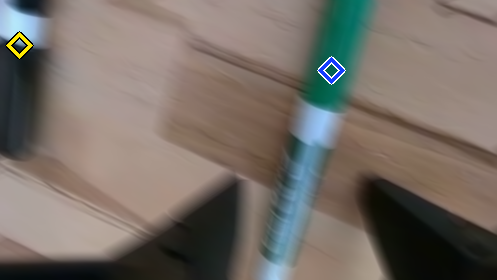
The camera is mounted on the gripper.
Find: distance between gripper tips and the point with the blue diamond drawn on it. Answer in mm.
42 mm
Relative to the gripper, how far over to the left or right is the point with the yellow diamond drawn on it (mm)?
88 mm to the left
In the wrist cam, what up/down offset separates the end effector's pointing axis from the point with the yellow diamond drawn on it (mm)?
46 mm up
